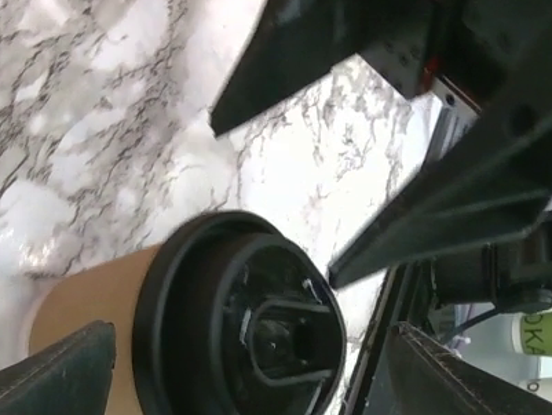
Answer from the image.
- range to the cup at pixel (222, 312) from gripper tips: 1.0 cm.
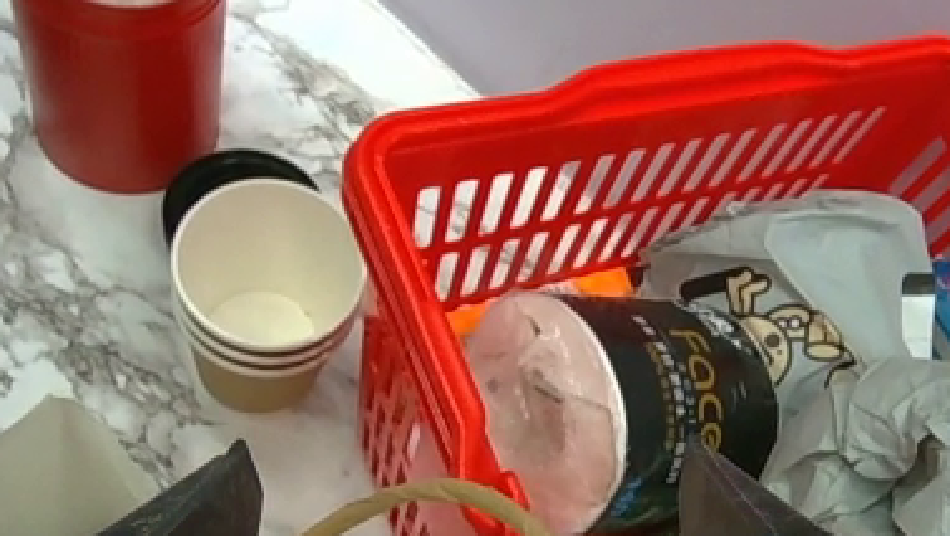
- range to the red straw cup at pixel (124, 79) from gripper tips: 41.8 cm.
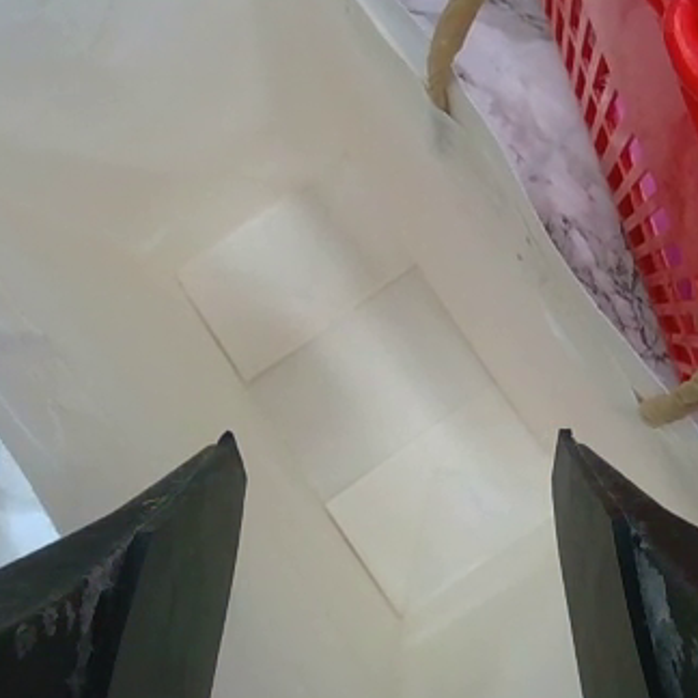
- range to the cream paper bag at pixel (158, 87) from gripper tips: 15.3 cm.
